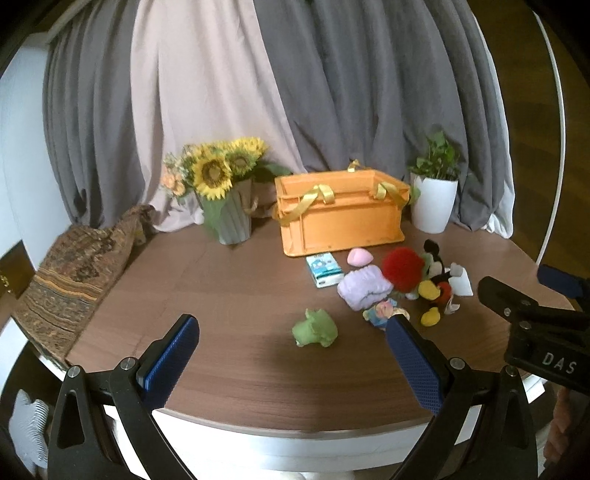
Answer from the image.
In this image, is point <375, 100> over 20 centimetres away from the camera? (Y/N) -> Y
In this image, is point <195, 256> over 43 centimetres away from the camera? (Y/N) -> Y
In this image, is point <281, 389> over 10 centimetres away from the camera? (Y/N) -> Y
In this image, is point <101, 190> over 130 centimetres away from the camera? (Y/N) -> N
